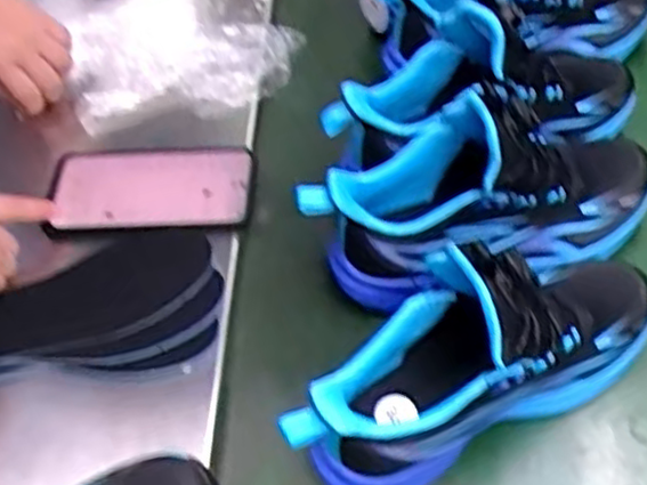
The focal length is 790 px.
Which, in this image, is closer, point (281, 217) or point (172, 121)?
point (281, 217)

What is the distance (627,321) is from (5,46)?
58.2cm

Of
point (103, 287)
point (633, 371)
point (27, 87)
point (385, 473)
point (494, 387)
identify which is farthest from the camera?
point (27, 87)

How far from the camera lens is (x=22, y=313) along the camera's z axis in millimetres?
590

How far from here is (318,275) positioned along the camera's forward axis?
608 millimetres

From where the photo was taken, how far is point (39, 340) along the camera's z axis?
572mm

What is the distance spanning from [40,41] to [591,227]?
499mm

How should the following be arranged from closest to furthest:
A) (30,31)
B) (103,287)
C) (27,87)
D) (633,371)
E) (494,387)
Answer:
(494,387)
(633,371)
(103,287)
(30,31)
(27,87)

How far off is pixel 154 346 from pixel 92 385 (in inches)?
1.96

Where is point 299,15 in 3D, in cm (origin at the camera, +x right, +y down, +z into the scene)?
(-2.4, -22.8, 79.7)

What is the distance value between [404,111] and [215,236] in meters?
0.18

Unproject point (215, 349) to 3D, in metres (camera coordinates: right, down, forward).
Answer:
(-0.076, 0.076, 0.571)

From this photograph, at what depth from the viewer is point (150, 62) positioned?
0.72 m

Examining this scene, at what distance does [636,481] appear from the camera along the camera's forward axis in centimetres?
50.0

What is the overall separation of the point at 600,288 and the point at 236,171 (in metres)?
0.30

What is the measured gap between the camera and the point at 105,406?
0.56 metres

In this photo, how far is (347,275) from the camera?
0.58 m

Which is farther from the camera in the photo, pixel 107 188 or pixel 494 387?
pixel 107 188

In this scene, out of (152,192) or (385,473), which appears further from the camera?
(152,192)

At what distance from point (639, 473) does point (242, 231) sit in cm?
33.6

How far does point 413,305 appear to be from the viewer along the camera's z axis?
48.1 centimetres

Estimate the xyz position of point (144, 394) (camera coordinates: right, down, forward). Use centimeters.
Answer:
(-12.3, 10.5, 56.0)

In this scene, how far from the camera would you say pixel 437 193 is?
588 mm
